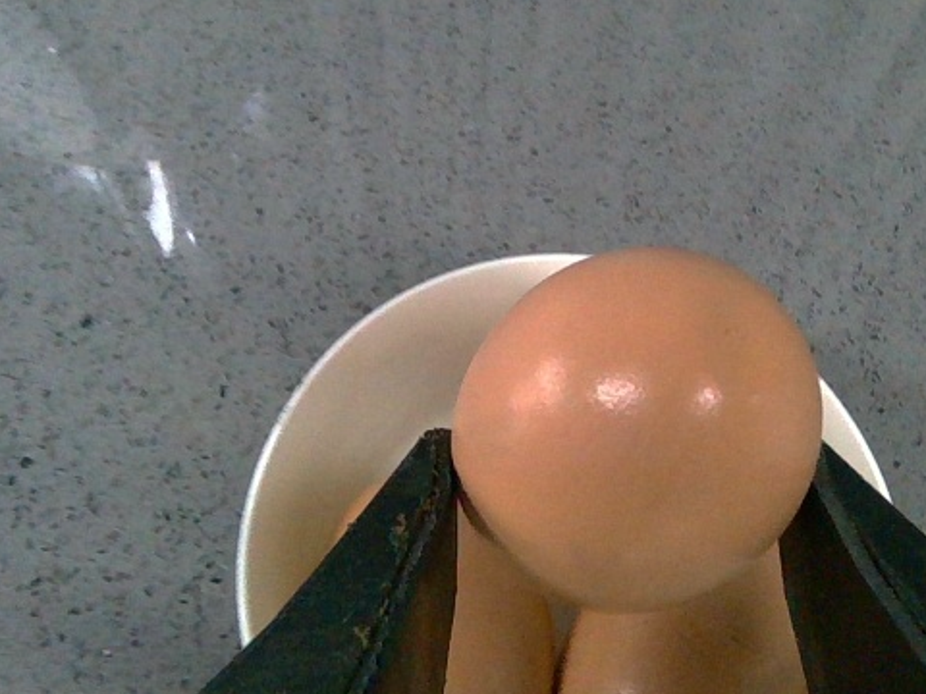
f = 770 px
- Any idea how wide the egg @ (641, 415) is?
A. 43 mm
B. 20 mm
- A
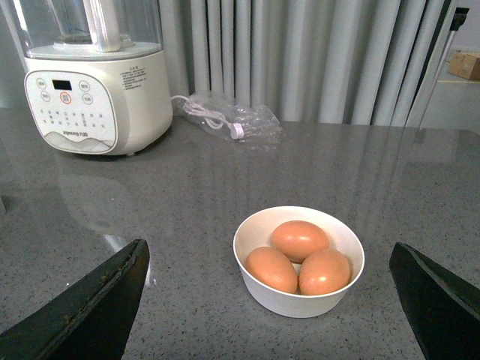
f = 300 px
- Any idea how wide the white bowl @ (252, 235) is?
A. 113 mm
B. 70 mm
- A
